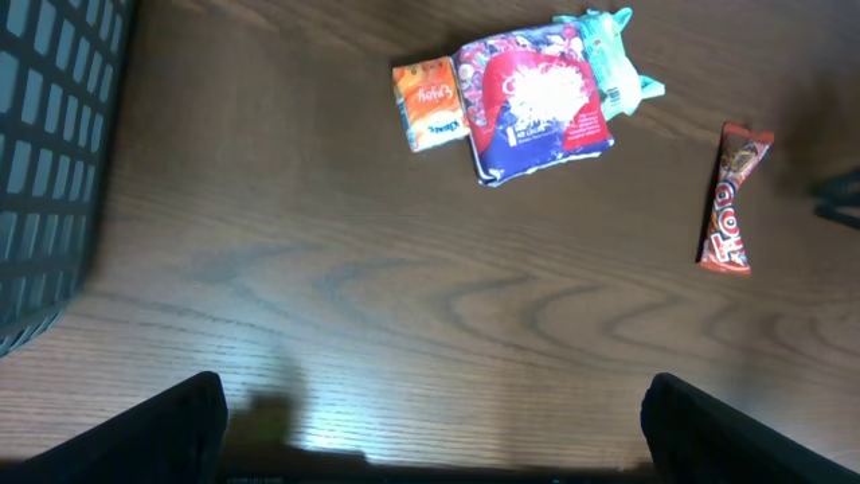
Operator: My camera shows the orange packet at (425, 82); should I move up or down in this frame to point straight at it?
Robot: Up
Operator: Tell me the distance from the viewpoint to the orange packet at (425, 82). No need to be exact. Don't use digits.
Robot: Thirty-nine centimetres
